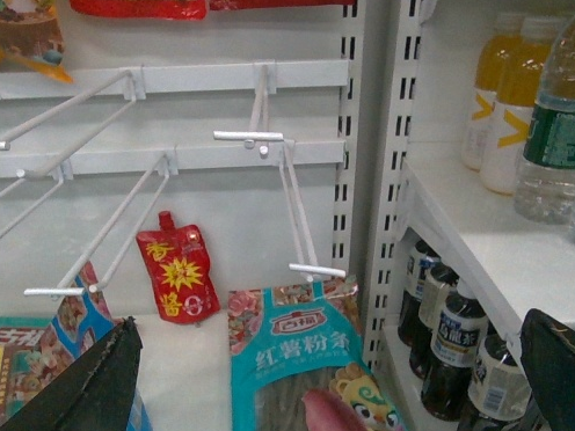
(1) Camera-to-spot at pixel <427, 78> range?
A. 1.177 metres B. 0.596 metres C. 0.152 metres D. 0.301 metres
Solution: B. 0.596 metres
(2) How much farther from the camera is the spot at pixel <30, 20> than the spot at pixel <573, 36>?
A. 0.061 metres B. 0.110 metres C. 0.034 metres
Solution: A. 0.061 metres
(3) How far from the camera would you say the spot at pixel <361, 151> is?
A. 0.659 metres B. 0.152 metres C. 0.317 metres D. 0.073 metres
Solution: A. 0.659 metres
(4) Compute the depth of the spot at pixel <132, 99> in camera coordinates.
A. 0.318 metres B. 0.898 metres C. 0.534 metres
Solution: C. 0.534 metres
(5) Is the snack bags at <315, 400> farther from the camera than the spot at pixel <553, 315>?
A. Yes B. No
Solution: A. Yes
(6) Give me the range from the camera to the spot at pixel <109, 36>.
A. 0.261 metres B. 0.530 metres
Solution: B. 0.530 metres
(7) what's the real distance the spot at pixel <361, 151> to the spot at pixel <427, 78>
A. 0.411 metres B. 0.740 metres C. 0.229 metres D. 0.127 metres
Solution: D. 0.127 metres
